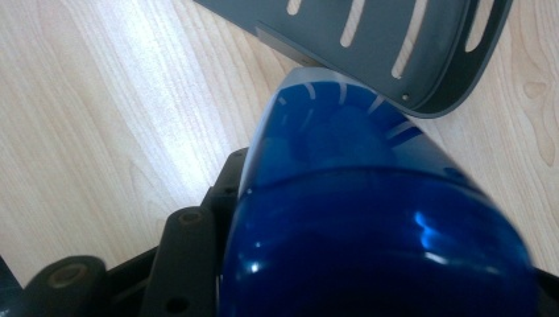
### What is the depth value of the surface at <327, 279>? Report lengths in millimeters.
61 mm

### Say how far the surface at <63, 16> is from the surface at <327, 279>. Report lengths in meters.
0.229 m

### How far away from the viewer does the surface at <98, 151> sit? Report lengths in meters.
0.204 m

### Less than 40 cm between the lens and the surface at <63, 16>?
Yes

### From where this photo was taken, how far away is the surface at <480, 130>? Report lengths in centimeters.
20.2 cm

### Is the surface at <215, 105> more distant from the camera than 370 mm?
No

